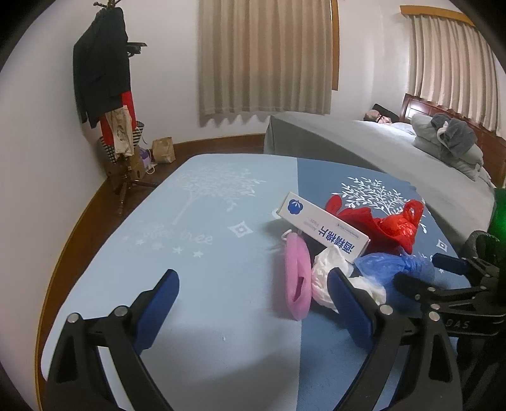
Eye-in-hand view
- Let me check the distance from the white box seen at x=323, y=231 to the crumpled white bag seen at x=321, y=277. In centimeters, please.
- Around 5cm.
- Next: the table cloth or the crumpled white bag seen at x=321, y=277, which is closer to the camera?
- The crumpled white bag.
- dist the blue plastic bag seen at x=389, y=269 to the pink pouch seen at x=297, y=278, in centimeters?
- Around 9cm.
